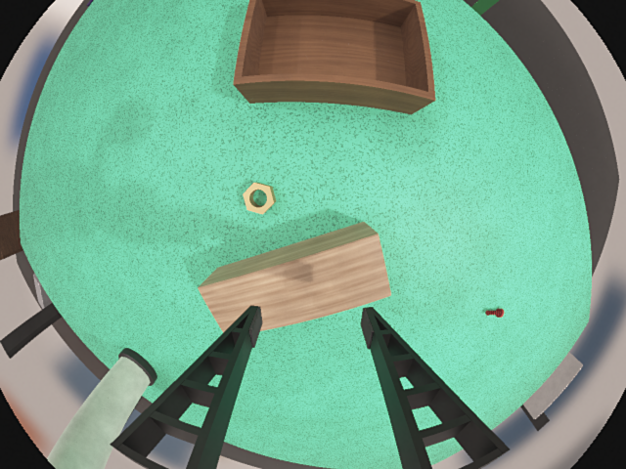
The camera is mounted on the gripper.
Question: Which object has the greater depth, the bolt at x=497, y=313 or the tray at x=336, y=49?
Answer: The bolt

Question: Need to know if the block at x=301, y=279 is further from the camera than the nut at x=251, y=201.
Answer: No

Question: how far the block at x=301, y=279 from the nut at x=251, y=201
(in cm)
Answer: Roughly 8.5 cm

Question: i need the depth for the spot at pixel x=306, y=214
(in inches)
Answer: Roughly 8.0 in

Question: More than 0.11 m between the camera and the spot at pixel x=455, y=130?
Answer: Yes

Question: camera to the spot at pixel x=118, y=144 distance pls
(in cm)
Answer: Roughly 17.9 cm

